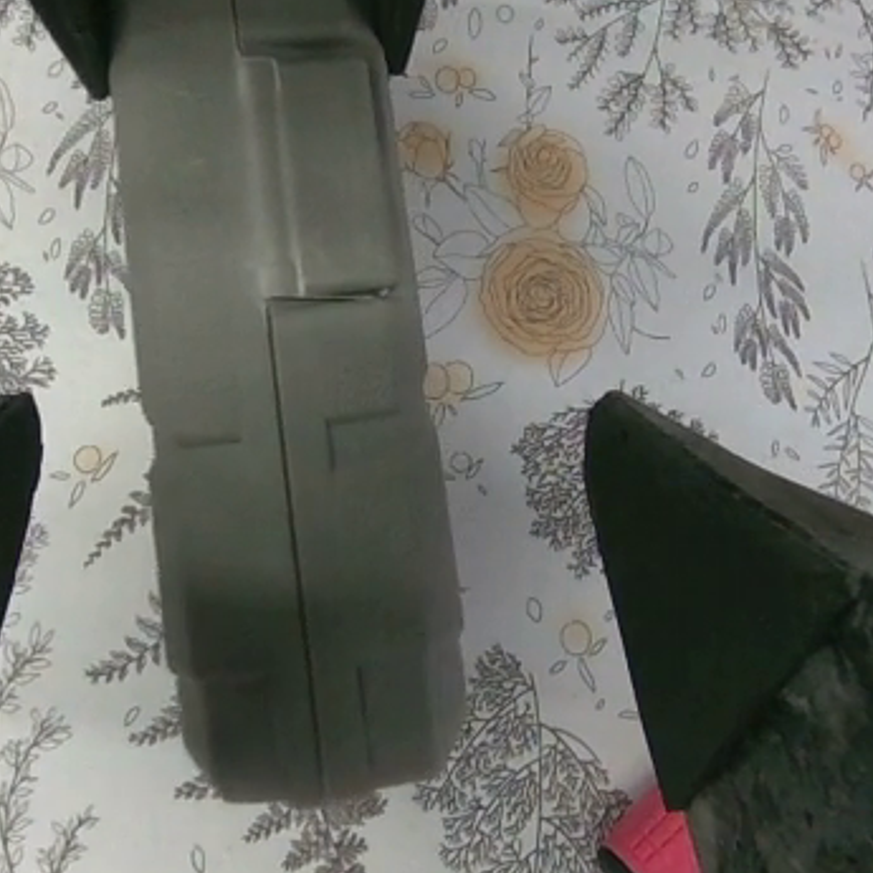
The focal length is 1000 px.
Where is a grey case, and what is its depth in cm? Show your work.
Position in the image: (307, 555)
Edge pixels: (131, 251), (403, 223)
Size in the image = sqrt((403 - 131)^2 + (251 - 223)^2) = 273 px
Real size ≈ 4.4 cm
Depth = focal length * real size / size in the image = 1000 * 4.4 / 273 = 16.1 cm
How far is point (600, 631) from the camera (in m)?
0.275
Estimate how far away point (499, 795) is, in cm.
26.1
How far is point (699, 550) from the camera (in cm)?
10.4
